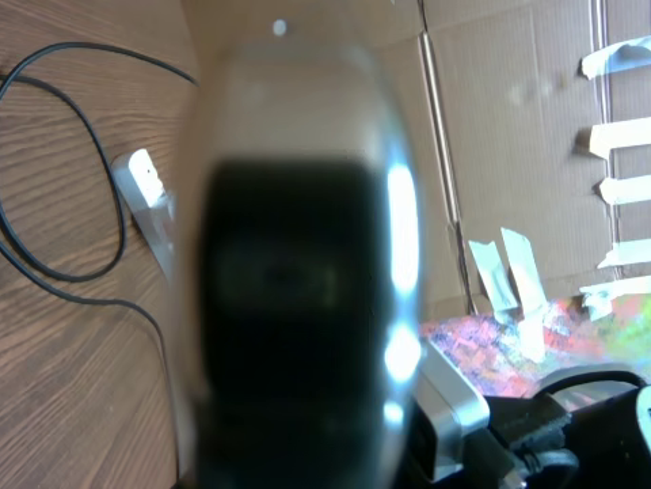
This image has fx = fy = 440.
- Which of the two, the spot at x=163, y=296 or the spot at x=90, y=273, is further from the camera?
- the spot at x=163, y=296
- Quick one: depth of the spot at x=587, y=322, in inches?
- about 41.0 inches
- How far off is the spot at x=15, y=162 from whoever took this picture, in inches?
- about 12.7 inches
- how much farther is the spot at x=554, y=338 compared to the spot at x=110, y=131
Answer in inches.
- about 22.7 inches
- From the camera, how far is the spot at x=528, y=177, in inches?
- about 37.2 inches
